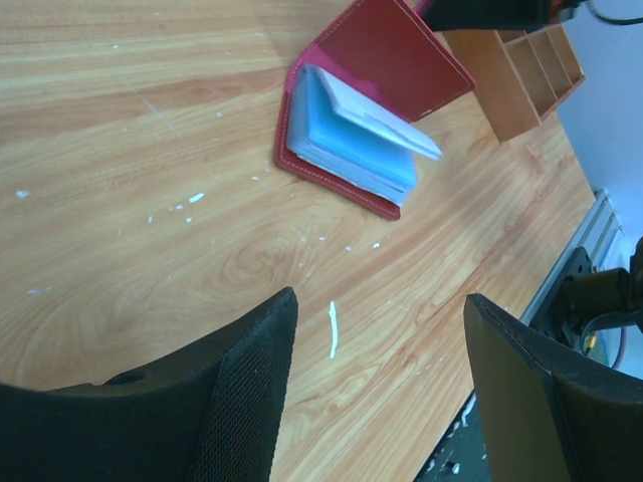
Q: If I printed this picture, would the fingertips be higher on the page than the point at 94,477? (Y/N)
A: Y
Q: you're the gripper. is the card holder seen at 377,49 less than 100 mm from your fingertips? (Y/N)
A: N
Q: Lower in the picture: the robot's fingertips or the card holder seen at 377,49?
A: the robot's fingertips
